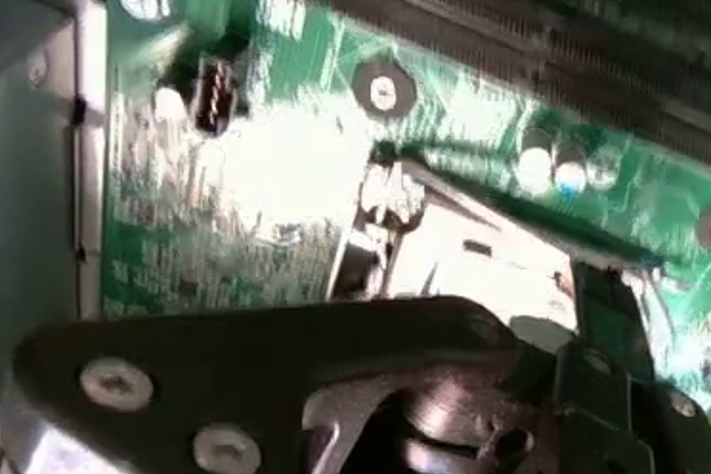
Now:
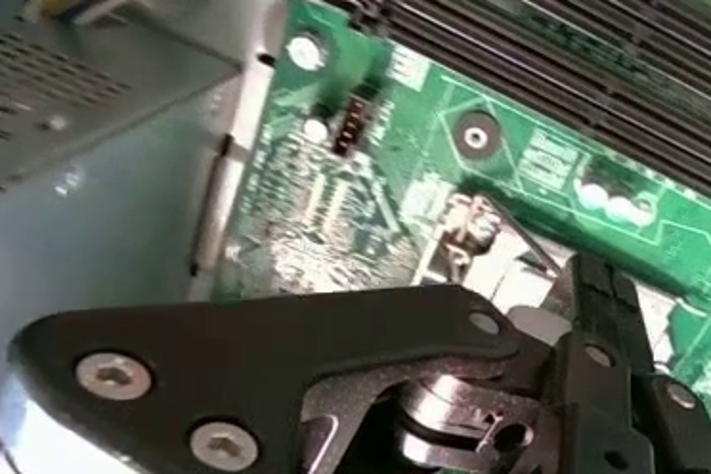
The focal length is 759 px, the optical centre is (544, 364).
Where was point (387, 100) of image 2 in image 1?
[262, 51]
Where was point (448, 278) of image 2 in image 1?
[375, 262]
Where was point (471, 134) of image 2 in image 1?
[376, 91]
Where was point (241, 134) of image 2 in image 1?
[93, 97]
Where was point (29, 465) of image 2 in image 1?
on the gripper
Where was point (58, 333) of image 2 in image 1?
on the gripper
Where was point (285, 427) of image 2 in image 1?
on the gripper
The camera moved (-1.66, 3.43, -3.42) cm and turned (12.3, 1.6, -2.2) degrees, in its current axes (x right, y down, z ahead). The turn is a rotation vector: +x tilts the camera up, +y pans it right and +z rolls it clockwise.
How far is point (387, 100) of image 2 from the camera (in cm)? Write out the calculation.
In image 1: (262, 51)
Lens distortion: small
Without the rotation = (262, 51) rotated by (-12.3, -1.6, 2.2) degrees = (265, 216)
Shift in x = 265 - 387 = -122 px
Pixels from centre = 265 - 544 = -279 px
Depth = (focal length × move right - pixels from centre × move ahead) / shift = (759 × (-1.66) - (-279) × (-3.42)) / (-122) = (-1259.94 - 954.18) / (-122) = -2214.12 / (-122) = 18.1 cm
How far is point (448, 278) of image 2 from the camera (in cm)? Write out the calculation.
In image 1: (375, 262)
Lens distortion: small
Without the rotation = (375, 262) rotated by (-12.3, -1.6, 2.2) degrees = (355, 419)
Shift in y = 419 - 278 = 141 px
Pixels from centre = 419 - 364 = 55 px
Depth = (focal length × move down - pixels from centre × move ahead) / shift = (759 × 3.43 - 55 × (-3.42)) / 141 = (2603.37 - (-188.1)) / 141 = 2791.47 / 141 = 19.8 cm
